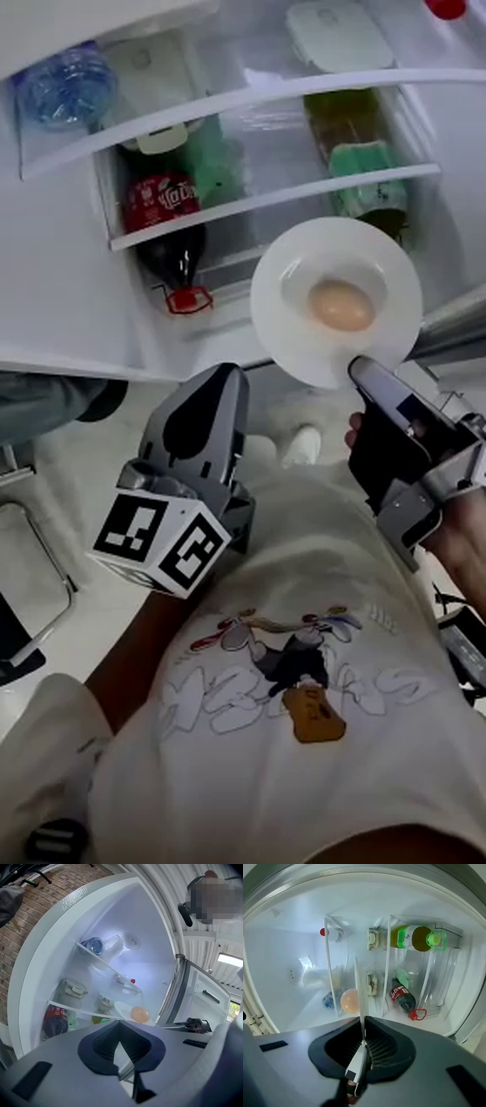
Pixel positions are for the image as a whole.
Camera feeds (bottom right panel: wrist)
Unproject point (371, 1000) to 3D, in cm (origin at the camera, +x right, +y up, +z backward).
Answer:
(4.2, -8.7, -48.5)

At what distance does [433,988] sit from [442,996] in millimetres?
77

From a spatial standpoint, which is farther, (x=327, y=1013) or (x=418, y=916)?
(x=327, y=1013)

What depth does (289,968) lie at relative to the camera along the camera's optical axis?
30.0 centimetres

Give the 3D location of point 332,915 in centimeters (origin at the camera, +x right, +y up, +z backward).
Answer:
(-10.0, 21.3, -20.3)

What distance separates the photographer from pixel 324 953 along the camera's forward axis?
0.519 metres

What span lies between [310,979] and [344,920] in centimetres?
30.9

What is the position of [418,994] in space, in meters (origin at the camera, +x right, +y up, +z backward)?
(0.359, -0.065, -0.515)

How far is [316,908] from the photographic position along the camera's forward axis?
150 mm

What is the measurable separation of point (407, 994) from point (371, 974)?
19.9 cm

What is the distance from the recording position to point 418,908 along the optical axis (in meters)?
0.144

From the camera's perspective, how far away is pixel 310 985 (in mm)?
392

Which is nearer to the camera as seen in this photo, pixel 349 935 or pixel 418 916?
pixel 418 916

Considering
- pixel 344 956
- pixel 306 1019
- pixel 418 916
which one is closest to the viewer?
pixel 418 916

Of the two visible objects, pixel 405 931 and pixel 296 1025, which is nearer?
pixel 405 931

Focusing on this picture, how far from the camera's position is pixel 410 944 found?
0.241 metres

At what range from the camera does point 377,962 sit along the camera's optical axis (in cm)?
53.9

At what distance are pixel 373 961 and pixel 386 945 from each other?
17.8 cm

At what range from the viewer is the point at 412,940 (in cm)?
22.9

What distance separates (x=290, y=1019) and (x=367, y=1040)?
0.408 m

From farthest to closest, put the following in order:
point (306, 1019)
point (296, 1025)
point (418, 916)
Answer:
point (306, 1019) > point (296, 1025) > point (418, 916)

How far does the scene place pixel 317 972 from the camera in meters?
0.390

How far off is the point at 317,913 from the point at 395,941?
1.055 feet
